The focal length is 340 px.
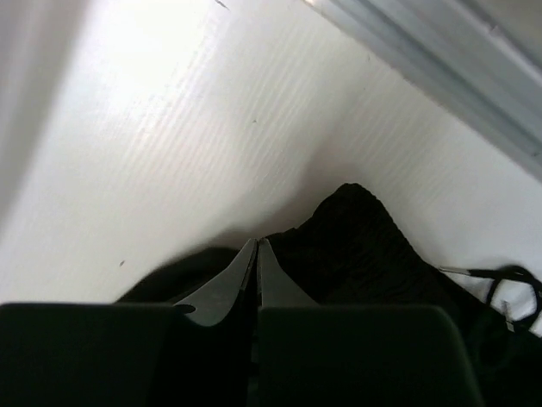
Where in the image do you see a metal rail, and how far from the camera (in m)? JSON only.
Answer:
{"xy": [445, 65], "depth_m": 0.171}

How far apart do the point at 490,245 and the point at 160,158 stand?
0.22 meters

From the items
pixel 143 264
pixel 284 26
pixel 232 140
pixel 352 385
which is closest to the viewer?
pixel 352 385

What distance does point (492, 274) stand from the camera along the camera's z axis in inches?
9.04

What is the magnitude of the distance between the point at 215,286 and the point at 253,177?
11.3 centimetres

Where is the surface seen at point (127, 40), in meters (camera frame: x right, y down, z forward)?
(-0.071, -0.080, 0.165)

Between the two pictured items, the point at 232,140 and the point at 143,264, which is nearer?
the point at 232,140

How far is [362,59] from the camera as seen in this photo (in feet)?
0.56

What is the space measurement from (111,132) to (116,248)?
78mm

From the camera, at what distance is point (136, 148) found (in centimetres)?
19.0

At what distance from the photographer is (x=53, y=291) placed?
23.5cm

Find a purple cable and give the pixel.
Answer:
(511, 273)

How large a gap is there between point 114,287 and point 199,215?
0.285ft

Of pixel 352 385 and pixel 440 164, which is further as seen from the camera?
pixel 440 164

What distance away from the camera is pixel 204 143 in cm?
18.9

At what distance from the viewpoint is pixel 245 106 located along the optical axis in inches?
7.08

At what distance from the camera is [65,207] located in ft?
0.68

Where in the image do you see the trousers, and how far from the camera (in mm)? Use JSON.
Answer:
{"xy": [358, 238], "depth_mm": 198}

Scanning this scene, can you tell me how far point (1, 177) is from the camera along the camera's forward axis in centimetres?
19.7

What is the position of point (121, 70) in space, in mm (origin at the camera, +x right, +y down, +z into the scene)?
(-76, -68, 171)
